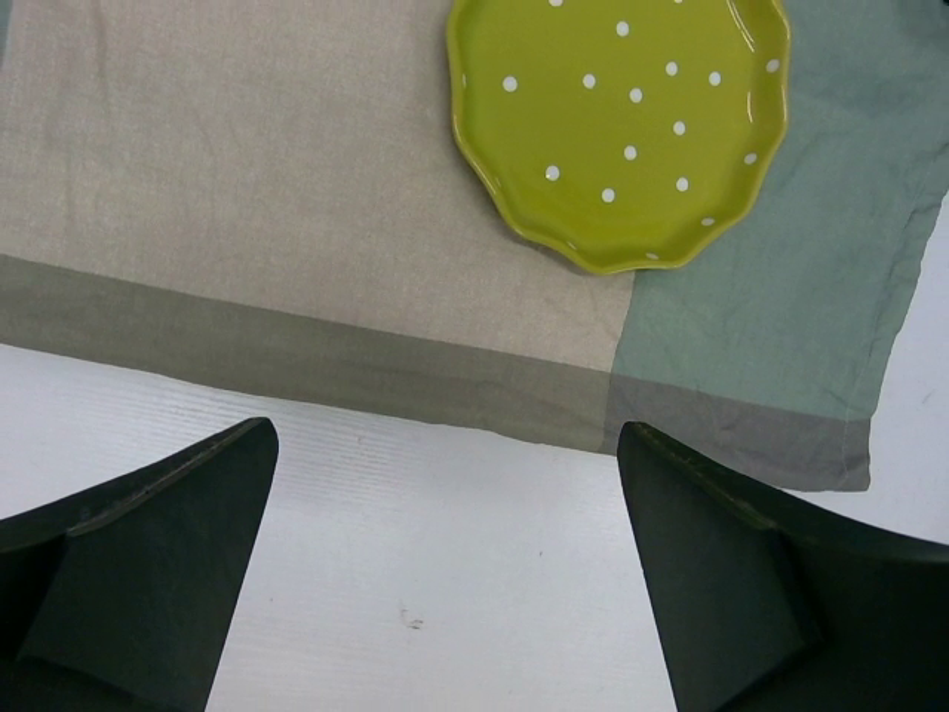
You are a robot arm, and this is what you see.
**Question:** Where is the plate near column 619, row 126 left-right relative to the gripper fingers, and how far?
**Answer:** Right: 0.085 metres

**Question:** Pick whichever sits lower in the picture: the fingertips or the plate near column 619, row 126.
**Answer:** The fingertips

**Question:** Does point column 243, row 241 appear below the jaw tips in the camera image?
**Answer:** No

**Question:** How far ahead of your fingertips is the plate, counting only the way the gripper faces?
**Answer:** Roughly 0.215 metres

